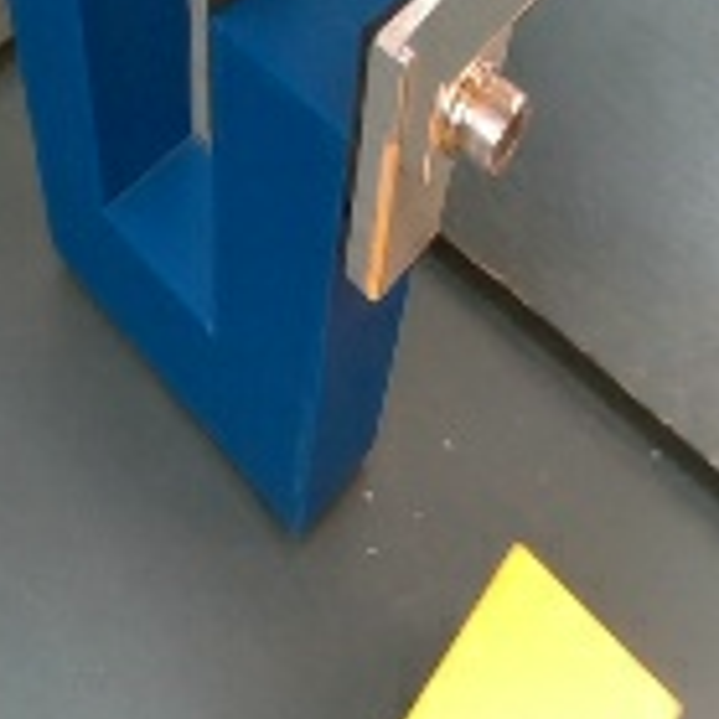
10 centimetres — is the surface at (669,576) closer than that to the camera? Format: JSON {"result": false}
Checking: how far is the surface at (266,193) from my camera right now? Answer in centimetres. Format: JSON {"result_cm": 15.3}
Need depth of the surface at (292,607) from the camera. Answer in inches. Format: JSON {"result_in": 7.8}
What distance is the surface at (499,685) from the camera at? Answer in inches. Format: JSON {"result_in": 6.3}
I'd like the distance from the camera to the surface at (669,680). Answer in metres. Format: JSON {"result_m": 0.207}
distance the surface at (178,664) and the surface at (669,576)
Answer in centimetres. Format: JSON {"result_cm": 12.6}
